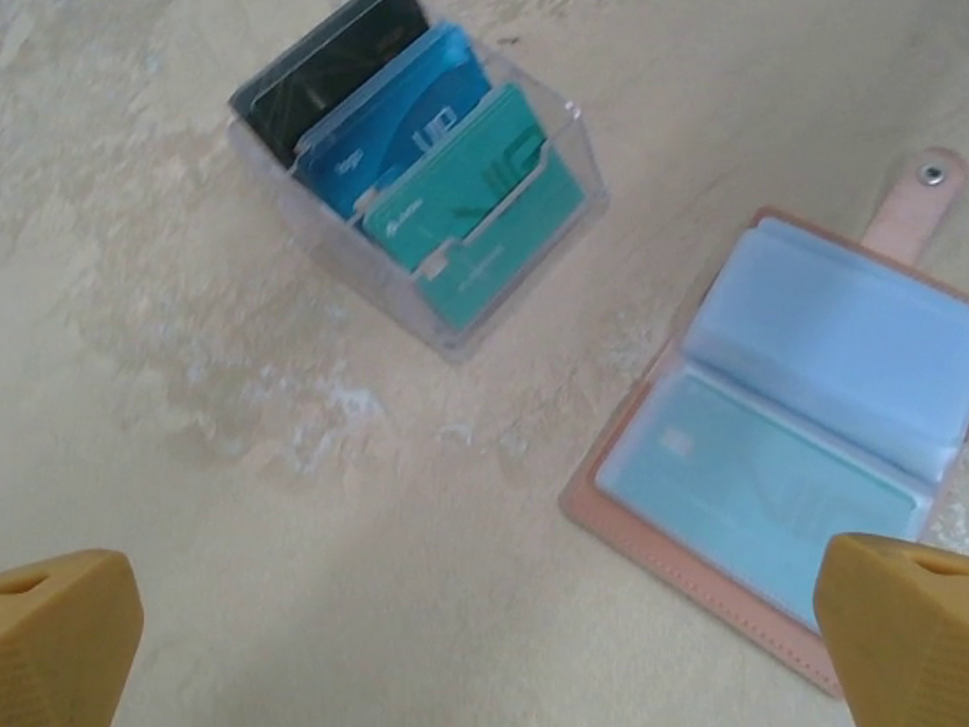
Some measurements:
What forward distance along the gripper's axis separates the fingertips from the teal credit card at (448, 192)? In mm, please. 195 millimetres
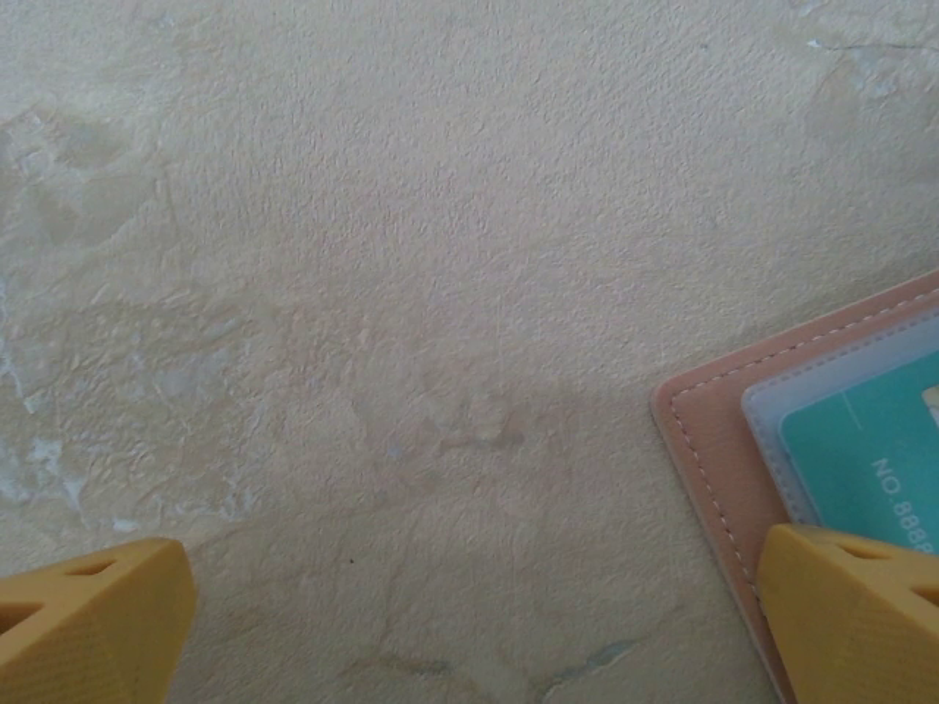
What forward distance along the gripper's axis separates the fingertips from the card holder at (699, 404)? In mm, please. 18 millimetres
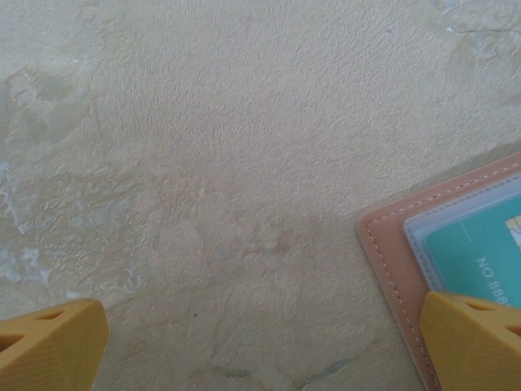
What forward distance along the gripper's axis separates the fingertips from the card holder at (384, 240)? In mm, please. 15 millimetres
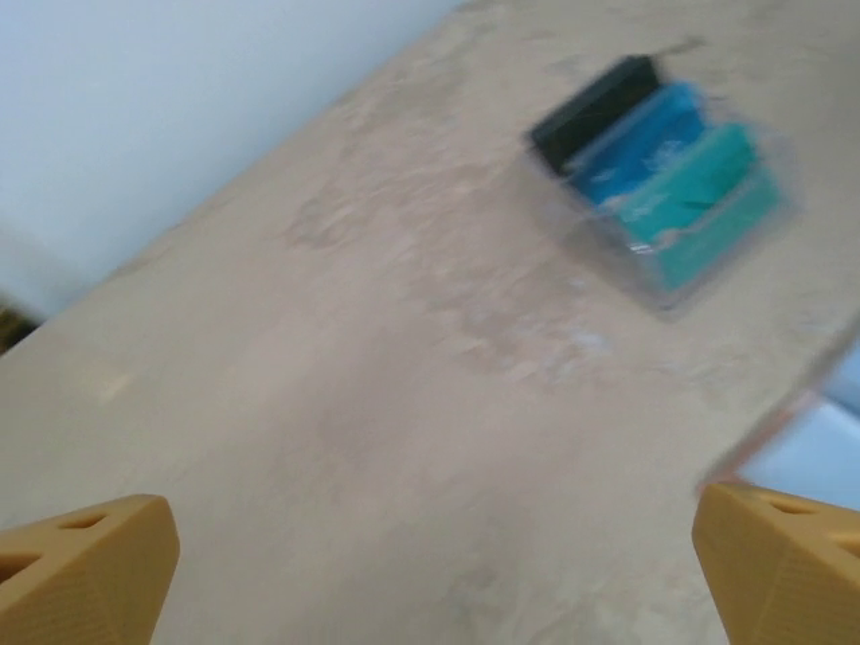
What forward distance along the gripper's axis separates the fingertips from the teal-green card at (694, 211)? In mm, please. 218 millimetres
